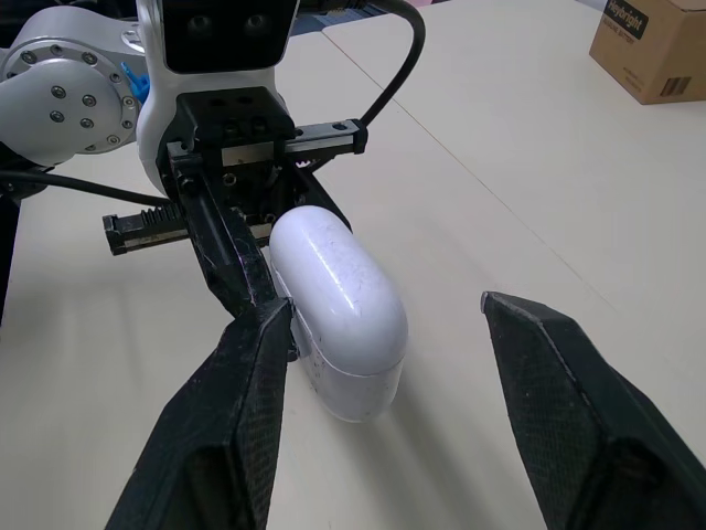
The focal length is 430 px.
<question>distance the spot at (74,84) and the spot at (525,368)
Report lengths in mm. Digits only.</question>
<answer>216</answer>
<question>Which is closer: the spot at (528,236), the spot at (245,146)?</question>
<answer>spot at (245,146)</answer>
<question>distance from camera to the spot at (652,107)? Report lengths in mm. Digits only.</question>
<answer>438</answer>
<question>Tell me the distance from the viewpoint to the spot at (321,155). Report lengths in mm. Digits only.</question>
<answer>168</answer>
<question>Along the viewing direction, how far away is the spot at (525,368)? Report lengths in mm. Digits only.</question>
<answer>80</answer>
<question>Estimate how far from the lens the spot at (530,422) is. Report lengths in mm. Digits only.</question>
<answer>79</answer>
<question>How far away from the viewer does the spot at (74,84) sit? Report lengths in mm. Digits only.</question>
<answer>190</answer>
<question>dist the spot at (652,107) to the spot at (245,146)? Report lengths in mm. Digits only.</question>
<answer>466</answer>
